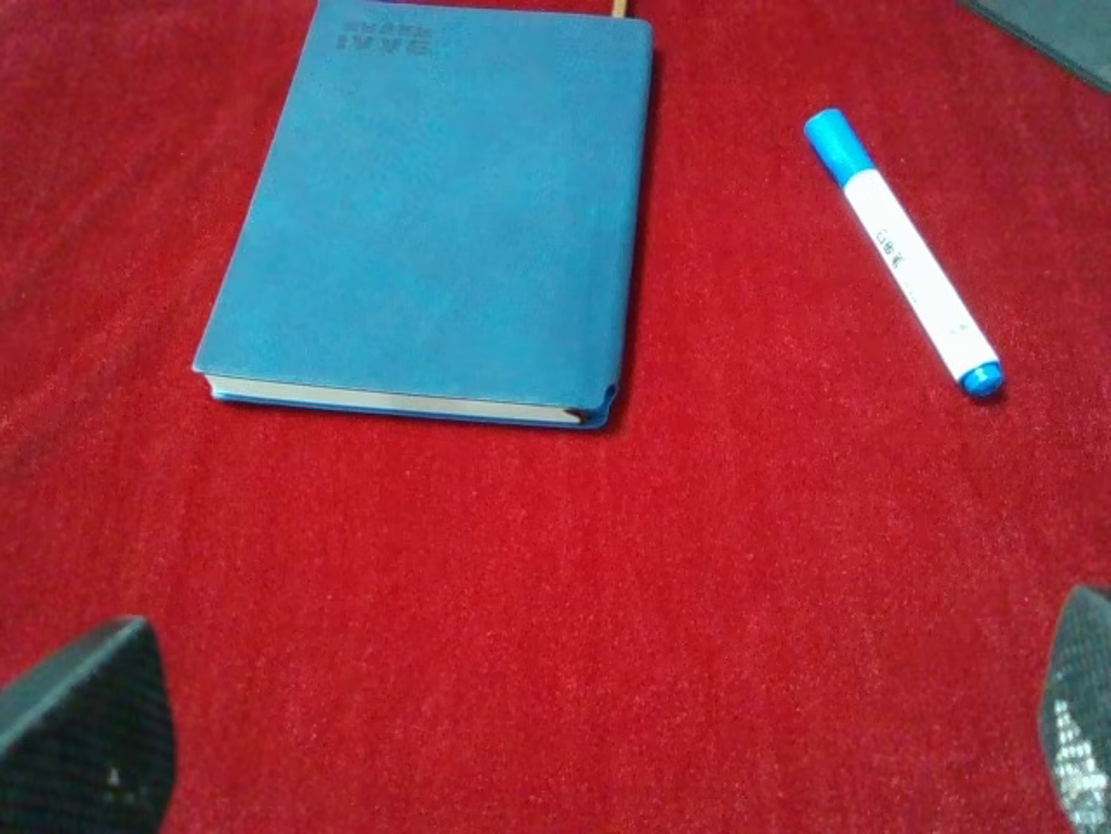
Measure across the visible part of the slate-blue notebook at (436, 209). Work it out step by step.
Actual size ~ 15.0 cm
Edge pixels: (256, 194), (635, 226)
Apparent size = sqrt((635 - 256)**2 + (226 - 194)**2) = 380 px
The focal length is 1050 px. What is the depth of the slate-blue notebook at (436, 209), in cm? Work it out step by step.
Depth = focal length * actual size / apparent size = 1050 * 15.0 / 380 = 41.4 cm
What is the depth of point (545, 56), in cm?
46.1
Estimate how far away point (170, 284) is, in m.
0.417
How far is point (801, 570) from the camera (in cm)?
35.3
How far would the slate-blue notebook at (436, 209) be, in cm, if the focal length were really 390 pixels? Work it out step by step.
Depth = focal length * actual size / apparent size = 390 * 15.0 / 380 = 15.4 cm
